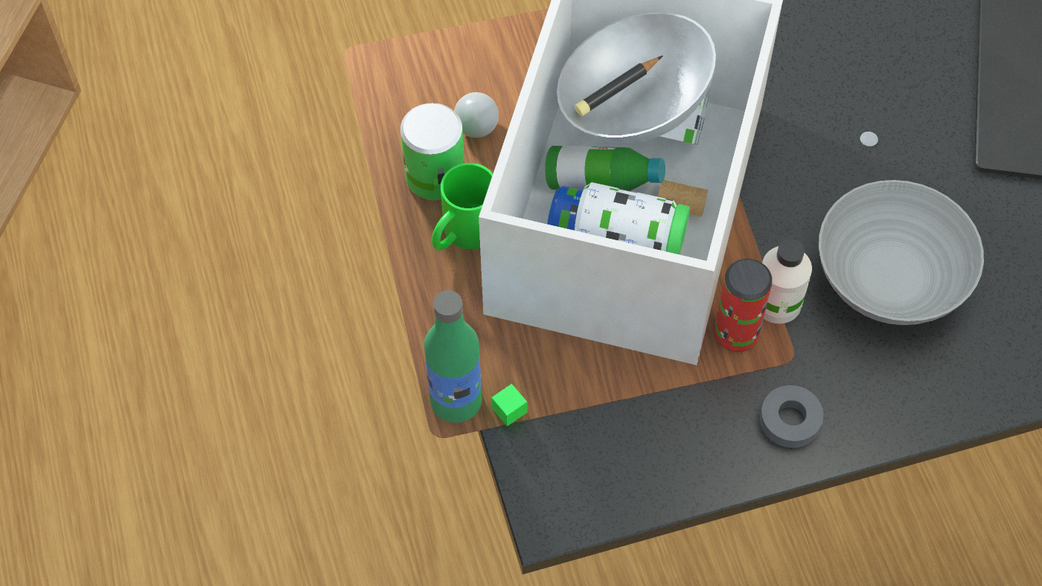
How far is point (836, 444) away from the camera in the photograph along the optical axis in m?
1.99

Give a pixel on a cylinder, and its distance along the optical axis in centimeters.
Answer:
(685, 195), 211.2 centimeters

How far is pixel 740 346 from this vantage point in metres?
2.03

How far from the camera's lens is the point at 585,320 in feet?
6.62

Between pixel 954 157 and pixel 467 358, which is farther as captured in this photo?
pixel 954 157

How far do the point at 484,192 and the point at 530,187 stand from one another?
0.06 meters

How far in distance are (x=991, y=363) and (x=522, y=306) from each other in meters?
0.55

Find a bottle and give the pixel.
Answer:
[787,280]

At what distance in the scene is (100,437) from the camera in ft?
9.50

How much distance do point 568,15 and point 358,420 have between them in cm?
101.9

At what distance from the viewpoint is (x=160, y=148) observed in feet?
10.43

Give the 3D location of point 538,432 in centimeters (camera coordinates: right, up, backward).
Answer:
(2.0, -16.0, -199.9)

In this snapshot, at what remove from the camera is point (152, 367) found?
2958 mm

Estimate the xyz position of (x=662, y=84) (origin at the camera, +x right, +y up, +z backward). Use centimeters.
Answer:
(16.7, 24.8, -206.6)

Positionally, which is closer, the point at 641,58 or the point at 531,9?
the point at 641,58

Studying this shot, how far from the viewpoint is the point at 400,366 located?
295.8 centimetres

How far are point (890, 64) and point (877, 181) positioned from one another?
183mm

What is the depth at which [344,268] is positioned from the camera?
3053 millimetres
